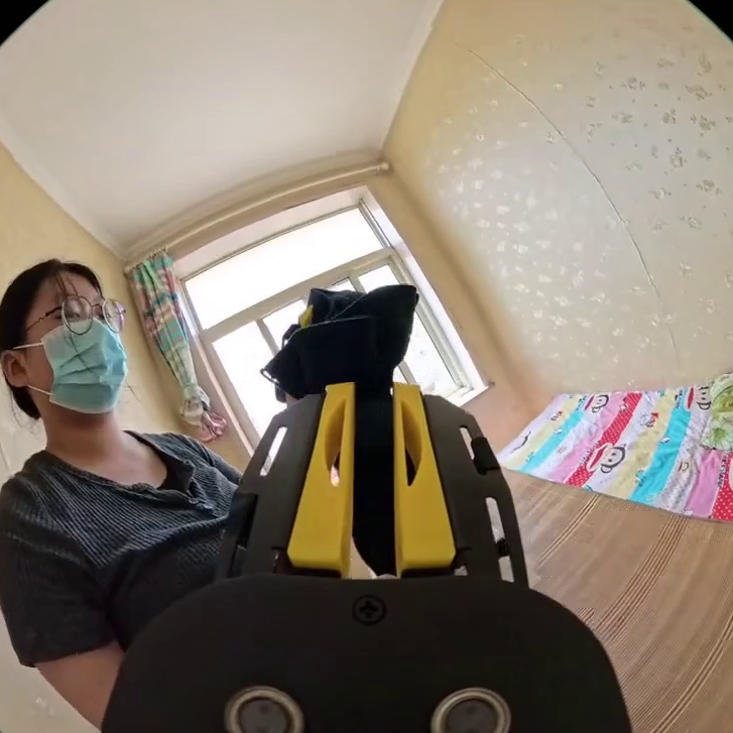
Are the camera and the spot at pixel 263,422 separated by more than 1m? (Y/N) Y
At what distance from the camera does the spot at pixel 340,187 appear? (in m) 2.22m
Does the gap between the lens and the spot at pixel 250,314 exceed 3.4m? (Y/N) N
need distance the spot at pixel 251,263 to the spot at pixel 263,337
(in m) 0.70m
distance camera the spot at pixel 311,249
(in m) 2.37m
